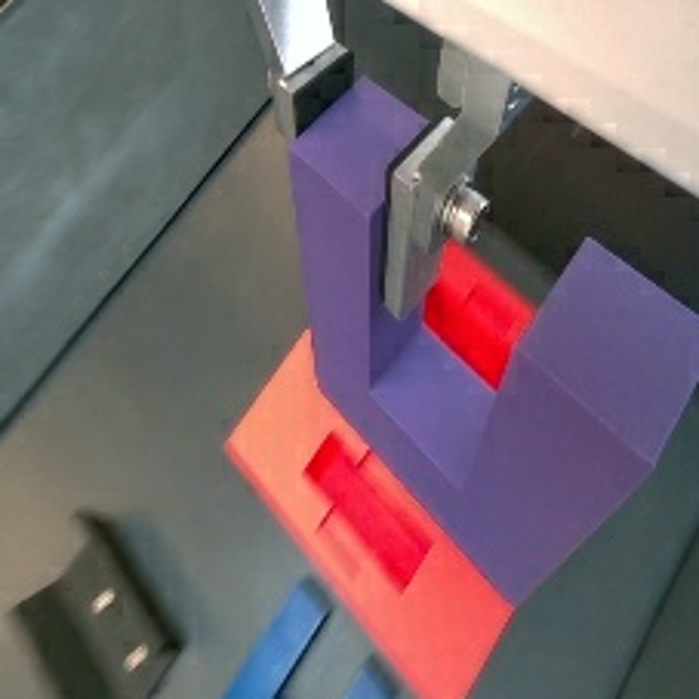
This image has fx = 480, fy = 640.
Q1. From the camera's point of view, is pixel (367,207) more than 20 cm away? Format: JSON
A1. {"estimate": false}

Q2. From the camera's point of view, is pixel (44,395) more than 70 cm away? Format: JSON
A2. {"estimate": false}

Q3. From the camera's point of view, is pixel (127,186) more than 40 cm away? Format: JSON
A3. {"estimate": true}

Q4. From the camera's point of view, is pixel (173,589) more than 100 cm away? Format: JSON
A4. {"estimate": false}

